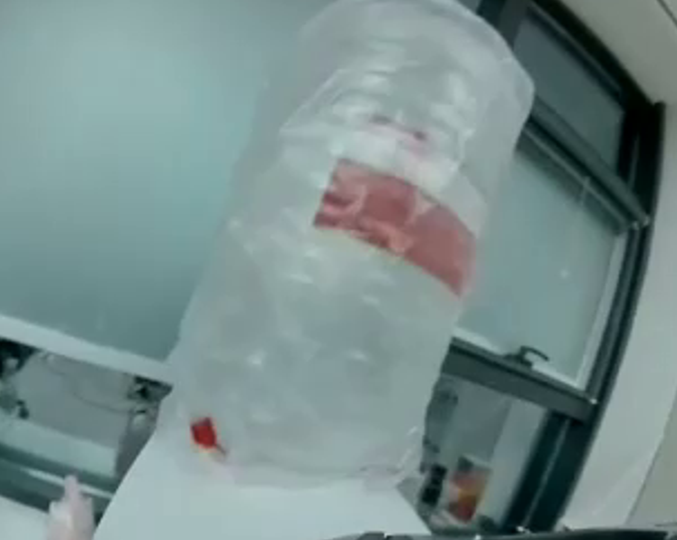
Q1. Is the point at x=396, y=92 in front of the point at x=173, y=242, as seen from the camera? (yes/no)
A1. yes

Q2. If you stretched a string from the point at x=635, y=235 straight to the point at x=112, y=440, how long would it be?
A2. approximately 184.2cm

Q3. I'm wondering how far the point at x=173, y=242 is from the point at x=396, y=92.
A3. approximately 64.7cm

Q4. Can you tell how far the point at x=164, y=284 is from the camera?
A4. approximately 74.3cm

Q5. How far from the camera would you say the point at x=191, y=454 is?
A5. approximately 24.9cm

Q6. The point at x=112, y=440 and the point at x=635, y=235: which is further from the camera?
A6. the point at x=635, y=235

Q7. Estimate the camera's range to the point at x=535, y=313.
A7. approximately 98.5cm

